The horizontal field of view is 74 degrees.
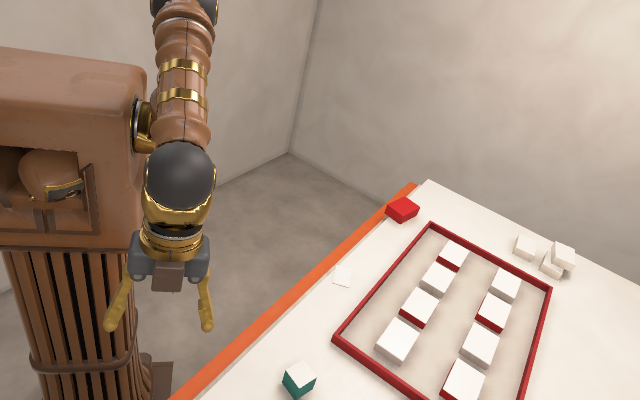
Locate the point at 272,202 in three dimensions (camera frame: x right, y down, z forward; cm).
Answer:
(-35.0, 1.8, 313.2)

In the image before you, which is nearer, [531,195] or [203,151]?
[203,151]

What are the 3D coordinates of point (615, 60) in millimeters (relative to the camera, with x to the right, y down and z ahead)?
(1565, -739, 2251)

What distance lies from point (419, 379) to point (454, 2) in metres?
2.25

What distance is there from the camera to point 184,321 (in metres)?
2.16

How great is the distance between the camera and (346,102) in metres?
3.25

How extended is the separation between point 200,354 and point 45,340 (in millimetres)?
1033

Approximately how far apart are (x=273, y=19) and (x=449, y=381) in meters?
2.40

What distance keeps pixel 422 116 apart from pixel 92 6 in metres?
2.06

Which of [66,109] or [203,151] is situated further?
[66,109]

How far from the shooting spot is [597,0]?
2.20 metres

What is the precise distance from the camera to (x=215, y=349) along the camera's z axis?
6.811 ft

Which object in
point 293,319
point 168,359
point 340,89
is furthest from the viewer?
point 340,89

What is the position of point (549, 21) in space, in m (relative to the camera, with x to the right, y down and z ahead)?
(1.266, -0.985, 2.345)

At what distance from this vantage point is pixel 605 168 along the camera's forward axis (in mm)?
2469

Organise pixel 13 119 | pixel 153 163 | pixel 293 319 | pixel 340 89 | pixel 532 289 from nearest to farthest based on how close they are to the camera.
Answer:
1. pixel 153 163
2. pixel 13 119
3. pixel 293 319
4. pixel 532 289
5. pixel 340 89

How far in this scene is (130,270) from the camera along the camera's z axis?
1.539 ft

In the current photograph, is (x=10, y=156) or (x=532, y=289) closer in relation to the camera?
(x=10, y=156)

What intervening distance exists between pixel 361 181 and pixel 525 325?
6.951ft

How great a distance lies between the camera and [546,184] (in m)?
2.68

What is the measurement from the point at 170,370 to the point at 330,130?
2197 mm

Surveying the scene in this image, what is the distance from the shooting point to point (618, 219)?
99.74 inches

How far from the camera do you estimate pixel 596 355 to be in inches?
55.90
